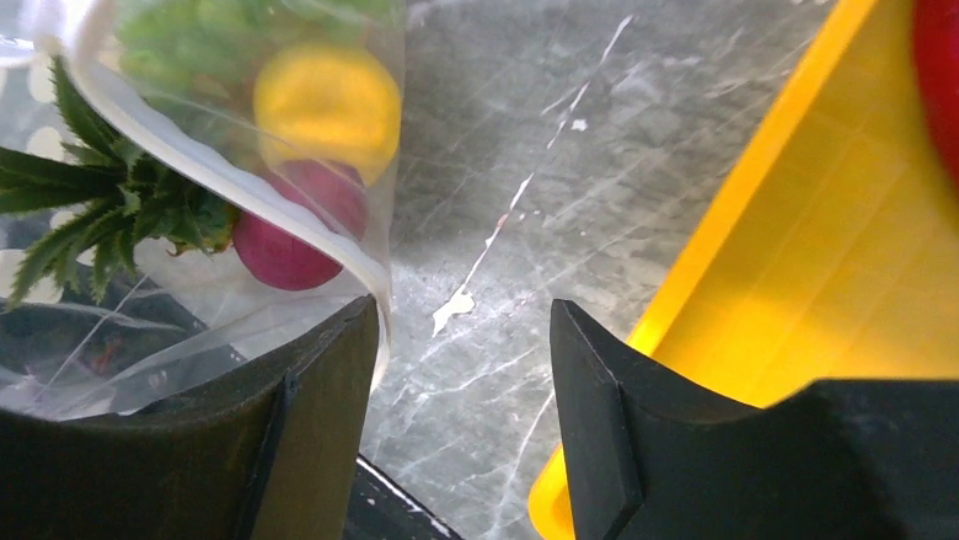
(1) Is the yellow tray located at (x=832, y=281) left or right of the robot hand?
Solution: right
(2) Is the red chili pepper located at (x=955, y=84) left or right of the robot hand?
Solution: right
(3) How far past the fingertips, in the pointing direction, is the yellow tray located at (x=832, y=281), in cm? A rough figure will do.
Solution: 8 cm
(4) Advance the TCP 6 cm along its approach direction: would it remain short of the red chili pepper located at (x=955, y=84)?
Solution: yes
